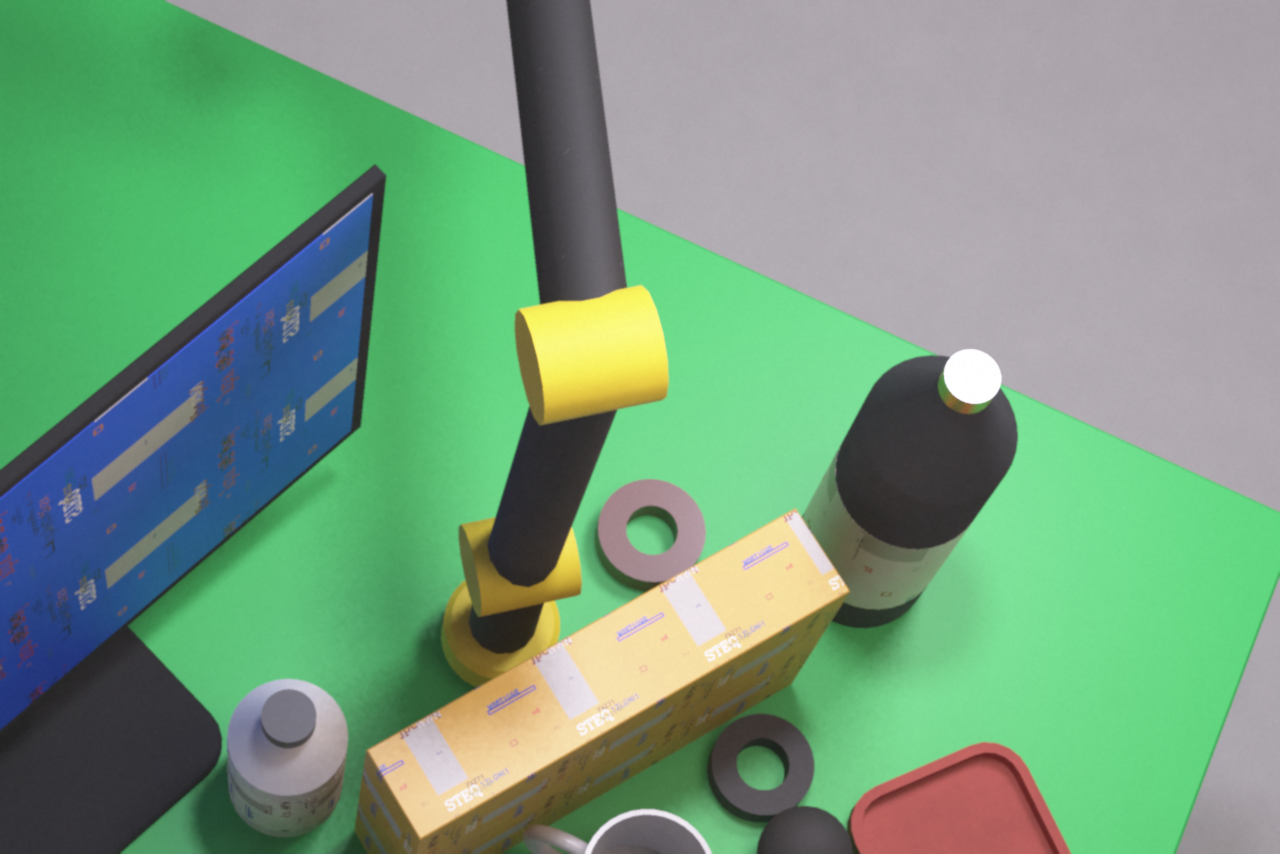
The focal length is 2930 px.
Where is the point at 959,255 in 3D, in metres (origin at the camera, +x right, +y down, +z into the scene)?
(0.293, -0.157, 2.686)

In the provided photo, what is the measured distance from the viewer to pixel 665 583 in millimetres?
1609

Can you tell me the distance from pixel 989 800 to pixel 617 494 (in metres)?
0.293

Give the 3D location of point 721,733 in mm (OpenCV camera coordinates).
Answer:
(49, 184, 1760)

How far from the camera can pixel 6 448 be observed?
178.7cm

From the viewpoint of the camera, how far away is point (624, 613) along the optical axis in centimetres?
160.0

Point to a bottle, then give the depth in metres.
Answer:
(286, 757), 1.613 metres

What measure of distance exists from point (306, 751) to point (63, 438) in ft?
1.075

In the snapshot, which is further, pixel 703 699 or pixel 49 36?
pixel 49 36

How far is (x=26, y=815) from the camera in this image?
1.700 m

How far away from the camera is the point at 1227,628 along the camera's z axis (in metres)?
1.845

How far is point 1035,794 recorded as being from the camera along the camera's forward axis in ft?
5.825

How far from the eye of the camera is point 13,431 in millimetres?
1792

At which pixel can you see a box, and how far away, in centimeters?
(603, 700), 158.1 centimeters

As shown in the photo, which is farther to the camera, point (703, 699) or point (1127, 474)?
point (1127, 474)

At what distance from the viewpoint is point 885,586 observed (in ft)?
5.695

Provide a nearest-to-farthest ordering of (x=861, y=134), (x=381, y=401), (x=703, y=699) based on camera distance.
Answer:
(x=703, y=699)
(x=381, y=401)
(x=861, y=134)

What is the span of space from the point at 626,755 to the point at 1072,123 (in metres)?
1.240

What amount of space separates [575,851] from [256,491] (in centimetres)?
27.4
